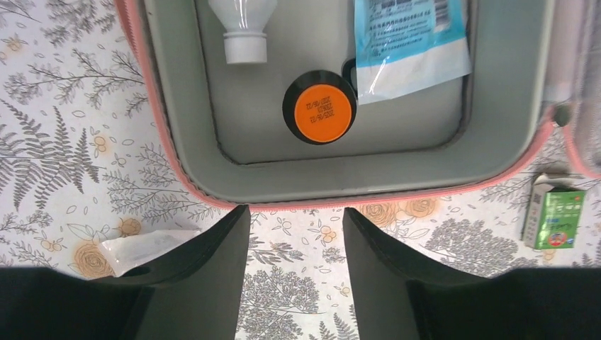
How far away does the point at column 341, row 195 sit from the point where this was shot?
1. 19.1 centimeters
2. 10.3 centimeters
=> 1
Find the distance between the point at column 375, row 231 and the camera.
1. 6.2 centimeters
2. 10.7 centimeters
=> 2
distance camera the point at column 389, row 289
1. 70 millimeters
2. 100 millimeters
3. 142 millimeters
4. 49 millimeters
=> 1
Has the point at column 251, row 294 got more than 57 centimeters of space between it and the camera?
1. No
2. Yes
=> 1
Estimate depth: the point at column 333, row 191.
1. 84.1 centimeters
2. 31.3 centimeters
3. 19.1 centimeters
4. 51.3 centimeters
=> 3
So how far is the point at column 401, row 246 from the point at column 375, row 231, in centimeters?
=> 1.4 centimeters
